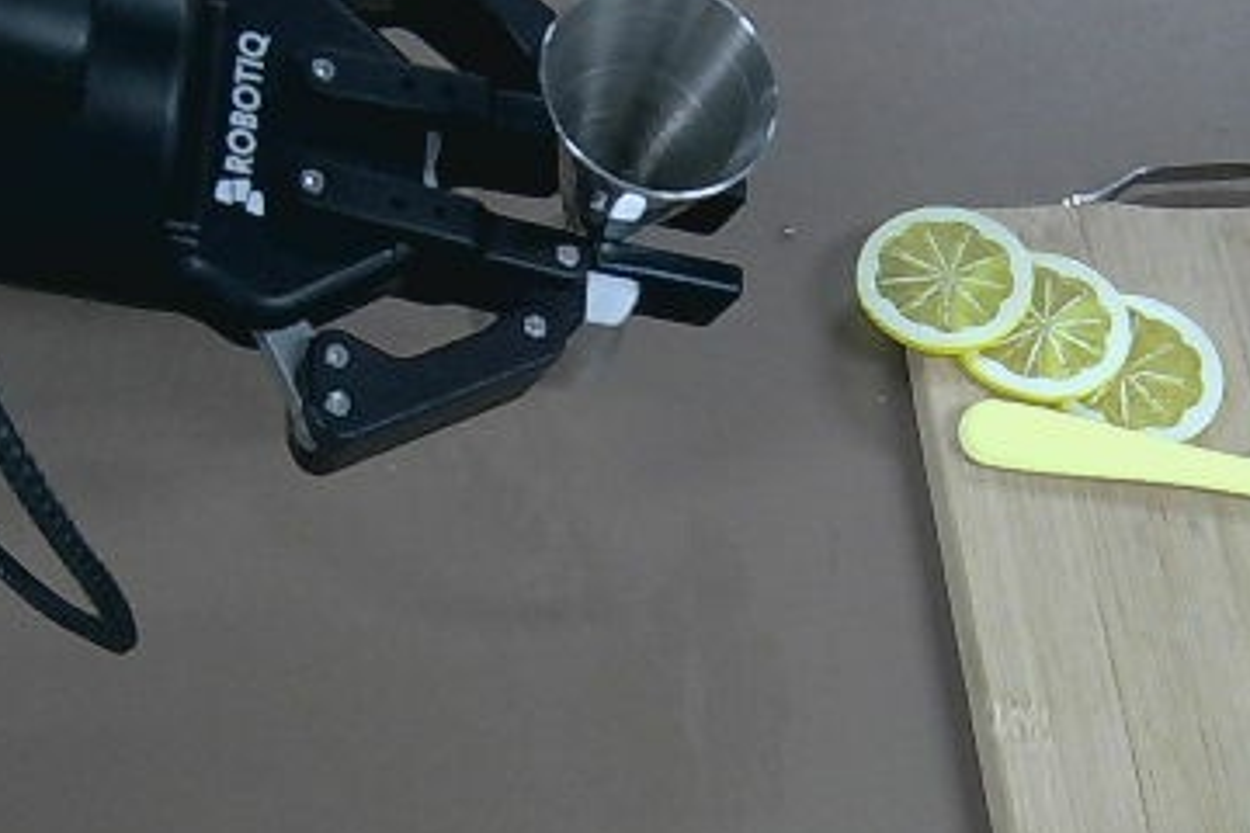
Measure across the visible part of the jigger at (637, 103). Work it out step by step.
Actual span ≈ 4.7 cm
Edges: (555, 118), (773, 79)
Span in the image = √((773 - 555)² + (118 - 79)²) = 221 px
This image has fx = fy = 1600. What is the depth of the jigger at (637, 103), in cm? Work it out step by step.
Depth = focal length × actual span / span in the image = 1600 × 4.7 / 221 = 34.0 cm
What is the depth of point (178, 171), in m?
0.310
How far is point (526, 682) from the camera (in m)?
0.500
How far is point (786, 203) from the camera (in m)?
0.575
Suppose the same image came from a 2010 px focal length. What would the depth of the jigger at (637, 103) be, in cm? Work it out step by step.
Depth = focal length × actual span / span in the image = 2010 × 4.7 / 221 = 42.7 cm
